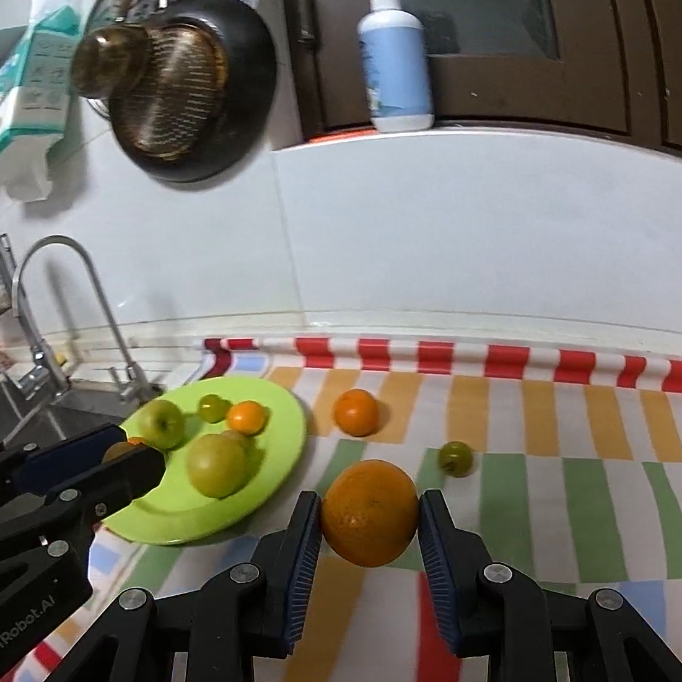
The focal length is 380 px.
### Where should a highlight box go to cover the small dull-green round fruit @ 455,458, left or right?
right

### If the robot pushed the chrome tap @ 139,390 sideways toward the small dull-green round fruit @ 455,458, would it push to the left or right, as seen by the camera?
right

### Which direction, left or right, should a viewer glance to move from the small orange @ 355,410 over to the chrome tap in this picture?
left

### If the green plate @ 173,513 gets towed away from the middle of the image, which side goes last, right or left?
right

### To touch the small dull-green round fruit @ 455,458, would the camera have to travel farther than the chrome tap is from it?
no

